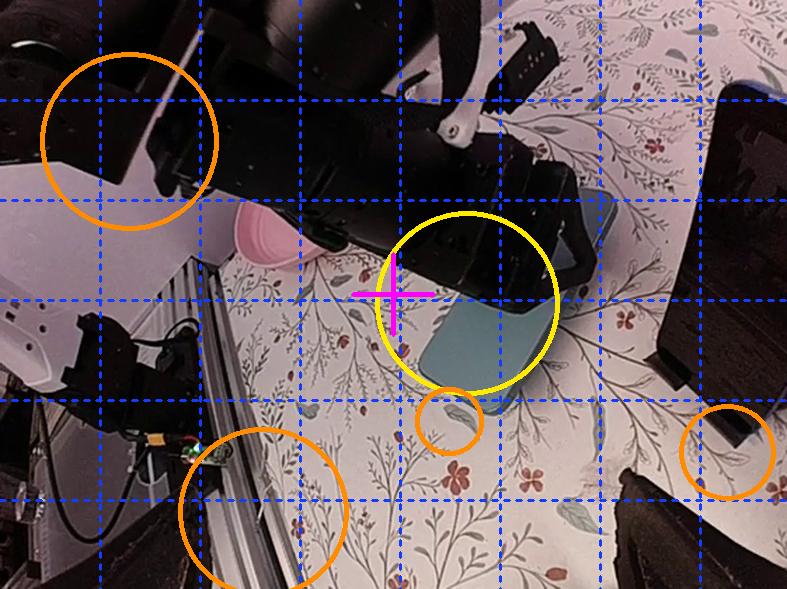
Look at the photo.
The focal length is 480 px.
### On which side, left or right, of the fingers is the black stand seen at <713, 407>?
right

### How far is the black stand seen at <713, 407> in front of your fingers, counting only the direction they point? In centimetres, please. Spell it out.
eight centimetres

